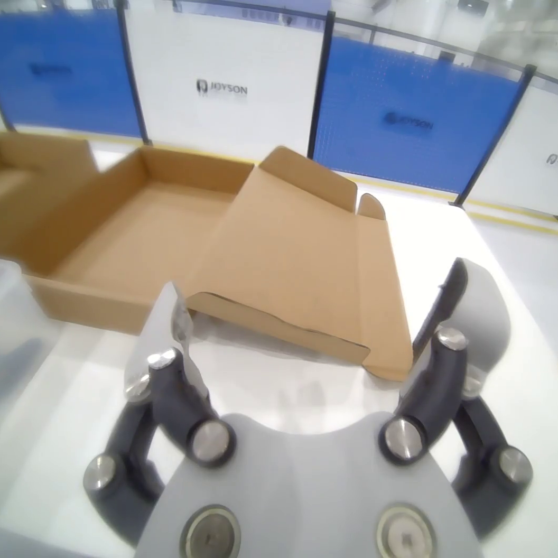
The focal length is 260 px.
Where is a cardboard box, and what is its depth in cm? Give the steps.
Position in the image: (269, 249)
Edge pixels: (50, 212), (396, 273)
Apparent size = √((396 − 50)² + (273 − 212)²) = 351 px
Actual size ≈ 48.5 cm
Distance = focal length × actual size / apparent size = 260 × 48.5 / 351 = 35.9 cm
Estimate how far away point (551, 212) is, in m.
2.536
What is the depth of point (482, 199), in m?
2.492
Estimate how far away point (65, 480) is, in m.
0.181
